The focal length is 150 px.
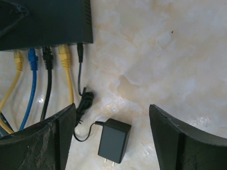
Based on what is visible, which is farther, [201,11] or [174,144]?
[201,11]

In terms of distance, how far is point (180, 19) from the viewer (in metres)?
0.173

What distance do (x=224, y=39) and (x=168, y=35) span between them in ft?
0.191

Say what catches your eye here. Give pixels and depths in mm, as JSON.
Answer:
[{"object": "blue plug", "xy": [32, 57], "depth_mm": 237}, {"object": "yellow plug", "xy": [19, 58], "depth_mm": 247}, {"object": "thin black power plug", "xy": [80, 50], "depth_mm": 211}, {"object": "black power adapter", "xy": [114, 140], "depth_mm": 199}]

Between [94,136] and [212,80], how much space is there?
180mm

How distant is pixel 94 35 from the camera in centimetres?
21.2

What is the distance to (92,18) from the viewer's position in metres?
0.210

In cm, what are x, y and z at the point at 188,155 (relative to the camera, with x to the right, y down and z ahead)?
(3.5, 3.2, 6.9)

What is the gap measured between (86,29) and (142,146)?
0.581 ft

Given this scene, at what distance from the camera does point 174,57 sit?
0.182m

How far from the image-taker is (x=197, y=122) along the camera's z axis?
18.5 centimetres

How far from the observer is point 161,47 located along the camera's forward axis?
0.185 metres

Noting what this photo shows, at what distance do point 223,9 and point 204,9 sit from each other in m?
0.019

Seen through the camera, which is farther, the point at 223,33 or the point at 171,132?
the point at 223,33

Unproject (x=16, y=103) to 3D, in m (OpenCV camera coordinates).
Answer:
(-0.183, 0.036, 0.289)

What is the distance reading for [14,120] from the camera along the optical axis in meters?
0.298

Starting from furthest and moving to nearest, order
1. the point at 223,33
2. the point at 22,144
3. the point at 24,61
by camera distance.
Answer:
the point at 24,61 → the point at 223,33 → the point at 22,144

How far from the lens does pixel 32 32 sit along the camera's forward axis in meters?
0.217
